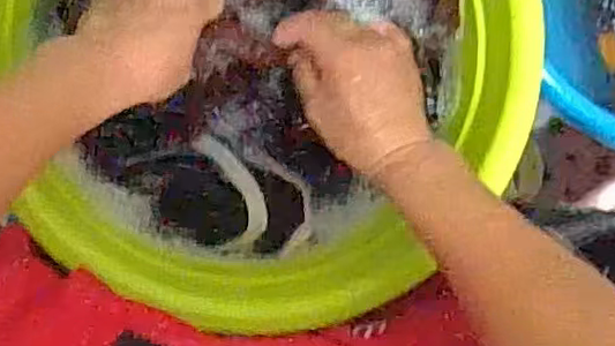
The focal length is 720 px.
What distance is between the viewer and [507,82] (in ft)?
1.73

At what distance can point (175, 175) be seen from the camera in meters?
0.54

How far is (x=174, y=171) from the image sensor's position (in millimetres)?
537

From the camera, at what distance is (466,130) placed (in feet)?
1.82

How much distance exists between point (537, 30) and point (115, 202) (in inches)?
12.71

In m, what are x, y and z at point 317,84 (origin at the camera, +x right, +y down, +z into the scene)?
(0.006, -0.058, 0.476)

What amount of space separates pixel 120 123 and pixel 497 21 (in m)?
0.28

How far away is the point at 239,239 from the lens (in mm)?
543

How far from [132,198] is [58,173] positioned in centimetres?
5.8

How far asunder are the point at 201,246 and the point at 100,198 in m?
0.08

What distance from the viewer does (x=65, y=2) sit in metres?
0.51

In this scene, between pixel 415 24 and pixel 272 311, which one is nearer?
pixel 272 311

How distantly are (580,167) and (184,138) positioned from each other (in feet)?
1.78

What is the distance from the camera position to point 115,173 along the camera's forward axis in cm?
52.4

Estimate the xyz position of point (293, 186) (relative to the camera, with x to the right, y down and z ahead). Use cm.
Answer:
(-1.2, 1.0, 55.6)

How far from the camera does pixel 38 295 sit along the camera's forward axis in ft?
1.31

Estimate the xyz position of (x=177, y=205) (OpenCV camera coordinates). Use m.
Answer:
(-0.099, 0.025, 0.537)

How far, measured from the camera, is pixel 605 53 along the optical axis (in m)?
0.77

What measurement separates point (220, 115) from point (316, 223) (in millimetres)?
110

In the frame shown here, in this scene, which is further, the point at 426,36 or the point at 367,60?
the point at 426,36
